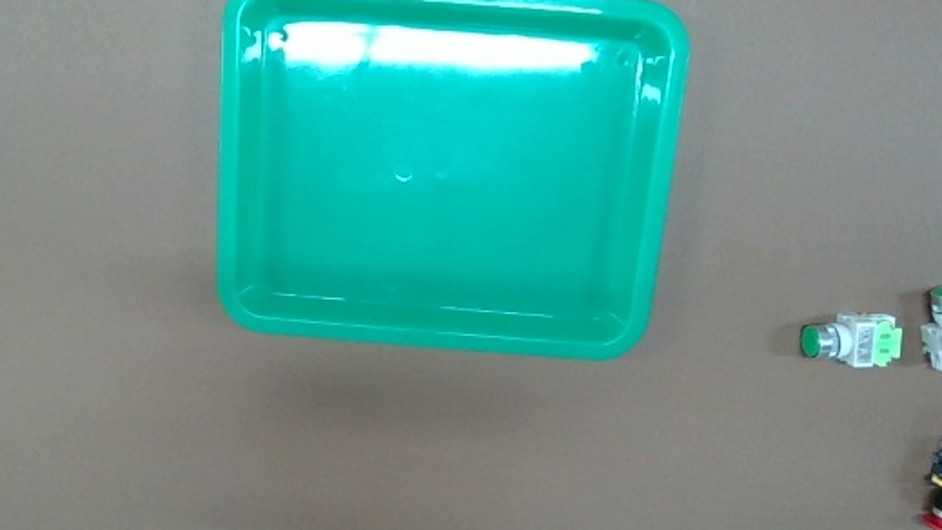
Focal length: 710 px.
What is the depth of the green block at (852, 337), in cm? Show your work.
True span ~ 3.9 cm
Edges: (852, 314), (852, 365)
Span in pixels = 365 - 314 = 51 px
Distance = focal length * true span / span in pixels = 710 * 3.9 / 51 = 54.3 cm
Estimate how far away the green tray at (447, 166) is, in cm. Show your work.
True span ~ 33.6 cm
Edges: (218, 149), (670, 183)
Span in pixels = sqrt((670 - 218)**2 + (183 - 149)**2) = 453 px
Distance = focal length * true span / span in pixels = 710 * 33.6 / 453 = 52.7 cm
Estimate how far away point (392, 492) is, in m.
0.608
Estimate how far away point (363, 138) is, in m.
0.542
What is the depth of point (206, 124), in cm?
54.6
